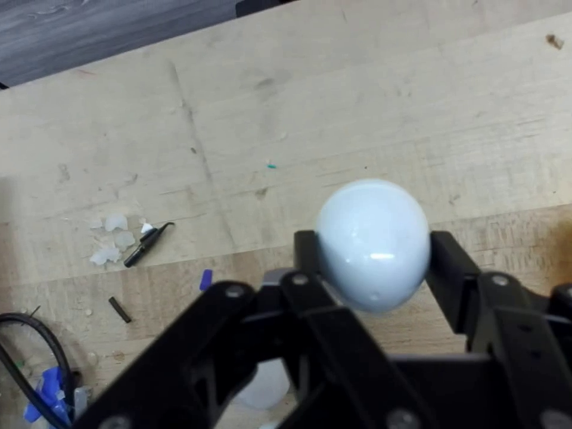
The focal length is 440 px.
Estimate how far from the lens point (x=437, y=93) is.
22.9 cm

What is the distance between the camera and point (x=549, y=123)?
21.5 cm

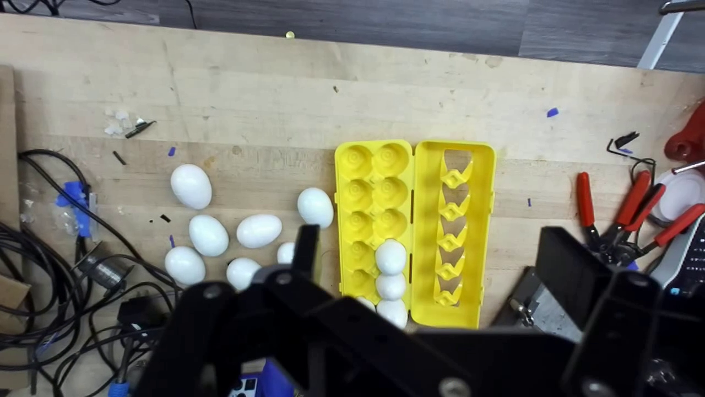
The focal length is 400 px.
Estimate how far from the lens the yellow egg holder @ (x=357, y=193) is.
57.1 cm

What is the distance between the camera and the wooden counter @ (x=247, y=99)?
51.4 cm

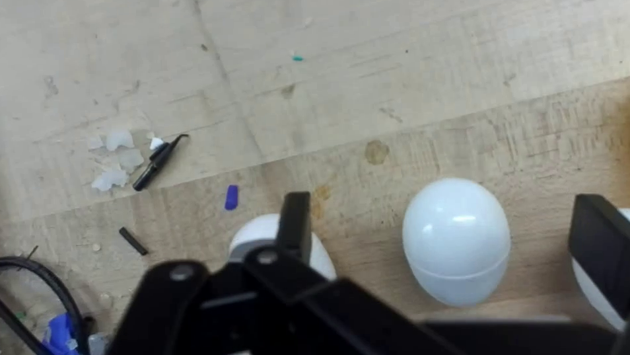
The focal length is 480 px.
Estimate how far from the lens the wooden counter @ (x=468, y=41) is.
21.9 cm

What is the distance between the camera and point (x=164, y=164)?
27.3 cm

